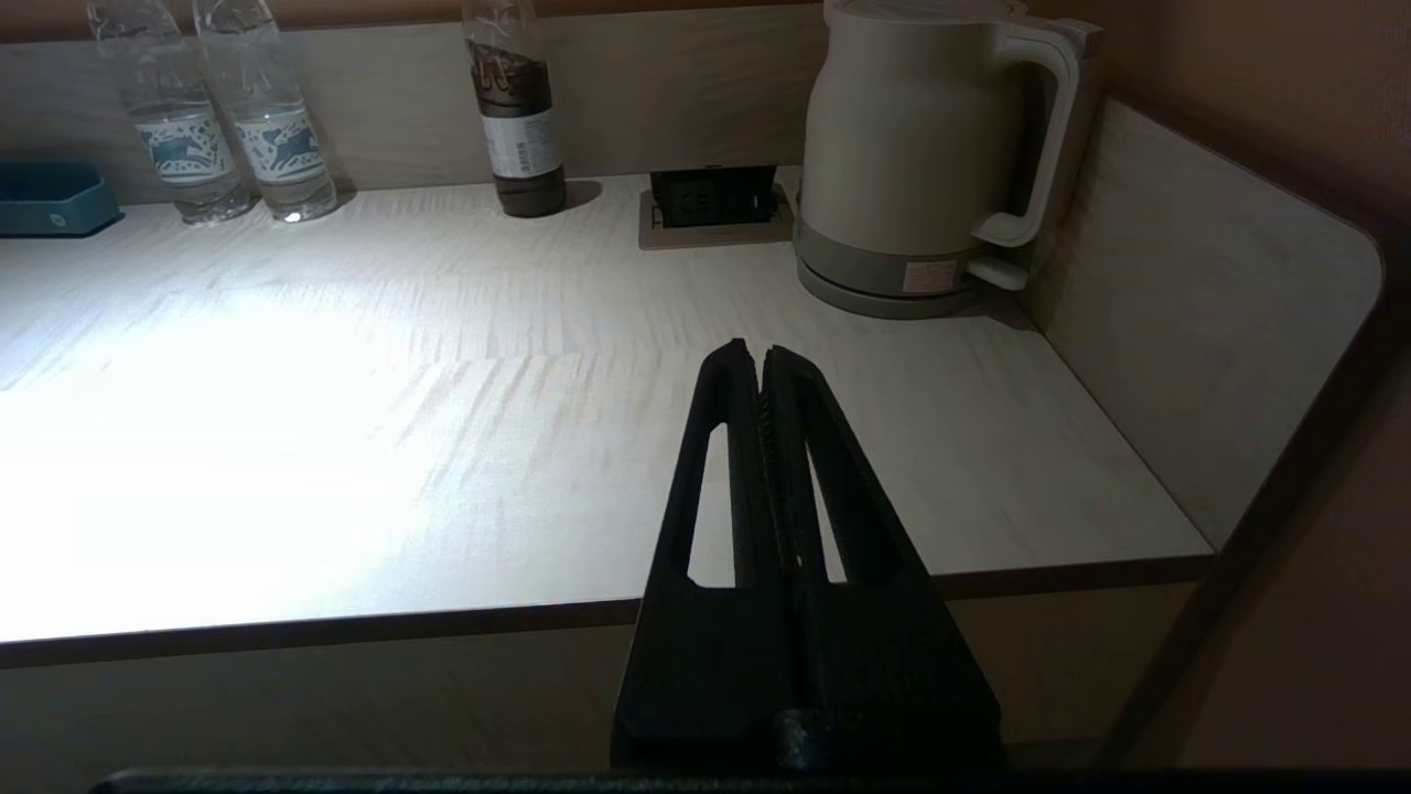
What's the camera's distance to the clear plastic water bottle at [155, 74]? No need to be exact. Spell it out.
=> six hundred six millimetres
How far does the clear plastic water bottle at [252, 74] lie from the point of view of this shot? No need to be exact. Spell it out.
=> six hundred three millimetres
